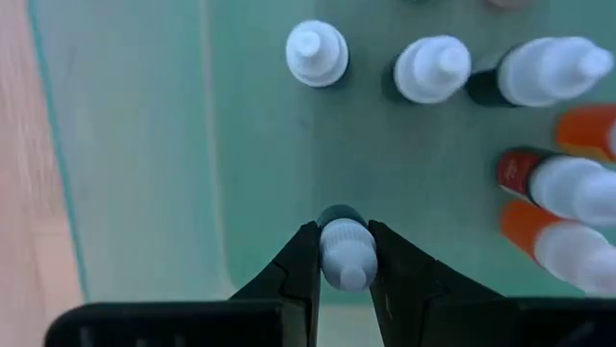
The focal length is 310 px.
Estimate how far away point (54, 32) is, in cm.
13.2
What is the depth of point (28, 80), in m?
0.14
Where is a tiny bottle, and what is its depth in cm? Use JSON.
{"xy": [561, 181], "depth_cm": 8.6}
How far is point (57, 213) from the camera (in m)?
0.15
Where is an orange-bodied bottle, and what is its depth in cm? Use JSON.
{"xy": [587, 123], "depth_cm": 10.1}
